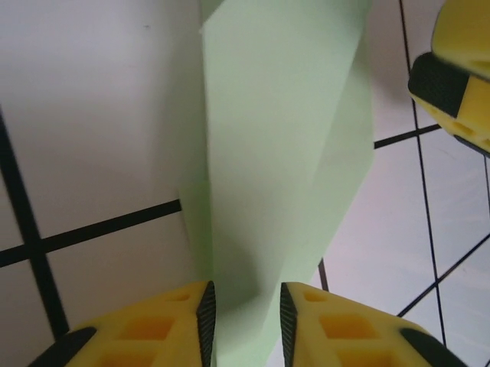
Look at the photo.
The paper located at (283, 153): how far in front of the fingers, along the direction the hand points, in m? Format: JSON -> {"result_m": 0.050}
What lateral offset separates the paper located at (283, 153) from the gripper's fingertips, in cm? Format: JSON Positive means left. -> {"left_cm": -1.5}
